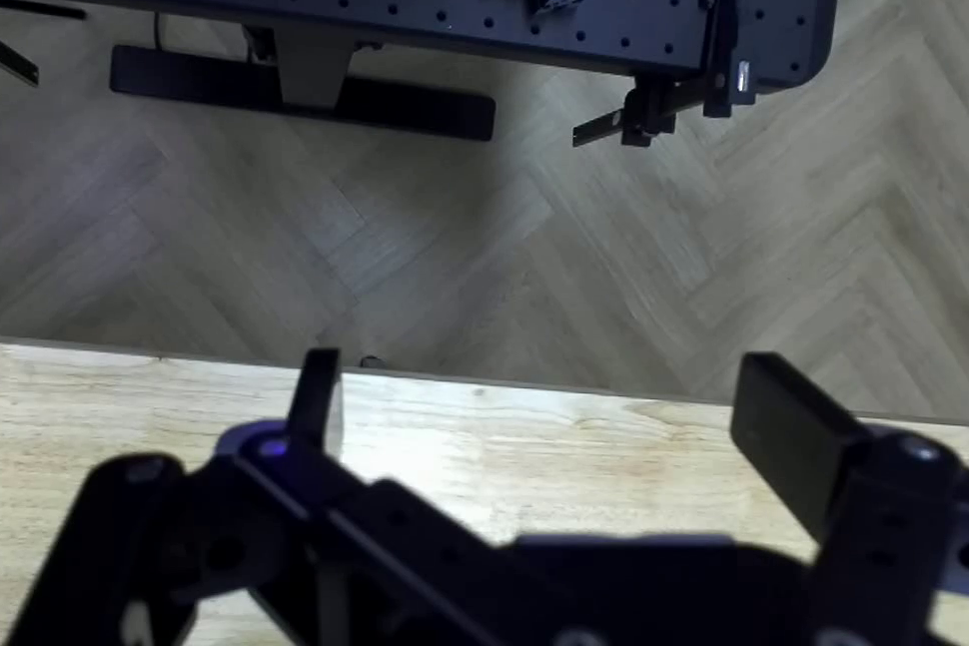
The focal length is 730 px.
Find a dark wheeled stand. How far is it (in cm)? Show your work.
Pixel: (204, 85)
Opposite edges: (117, 46), (480, 95)
Span in the image = sqrt((480 - 117)**2 + (95 - 46)**2) = 366 px
Real span ~ 60.1 cm
Distance = focal length * real span / span in the image = 730 * 60.1 / 366 = 119.9 cm
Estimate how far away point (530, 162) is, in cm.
131.4
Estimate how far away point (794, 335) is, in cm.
142.0
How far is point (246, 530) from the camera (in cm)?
11.3
